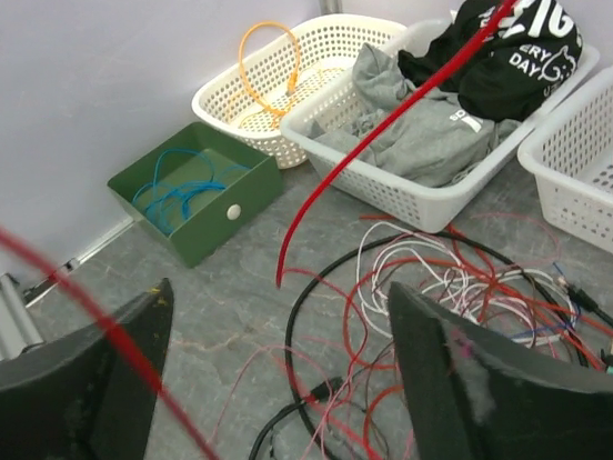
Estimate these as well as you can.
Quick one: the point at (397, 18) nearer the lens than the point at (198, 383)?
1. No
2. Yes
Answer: 1.
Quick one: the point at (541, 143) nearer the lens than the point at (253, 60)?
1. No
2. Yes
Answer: 2.
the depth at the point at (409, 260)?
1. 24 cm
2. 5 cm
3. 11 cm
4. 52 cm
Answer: 4.
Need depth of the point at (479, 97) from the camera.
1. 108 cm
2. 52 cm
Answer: 2.
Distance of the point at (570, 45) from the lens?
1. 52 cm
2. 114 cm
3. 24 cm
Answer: 1.
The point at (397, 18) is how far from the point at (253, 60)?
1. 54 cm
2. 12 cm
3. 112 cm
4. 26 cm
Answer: 4.
